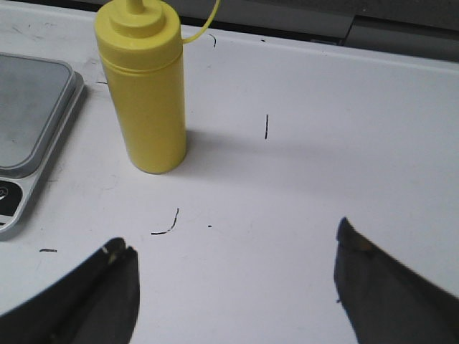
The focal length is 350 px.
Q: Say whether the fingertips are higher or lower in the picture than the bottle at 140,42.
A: In the picture, the fingertips appear lower than the bottle at 140,42.
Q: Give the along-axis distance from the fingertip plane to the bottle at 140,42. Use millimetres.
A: The bottle at 140,42: 156 millimetres.
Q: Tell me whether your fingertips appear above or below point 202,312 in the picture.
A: In the picture, the fingertips are above point 202,312.
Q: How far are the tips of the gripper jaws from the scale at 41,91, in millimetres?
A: 341 millimetres in a straight line.
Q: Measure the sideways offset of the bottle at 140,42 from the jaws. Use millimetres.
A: 63 millimetres left, approximately.
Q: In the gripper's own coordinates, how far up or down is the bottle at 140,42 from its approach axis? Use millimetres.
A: Go 63 millimetres up.
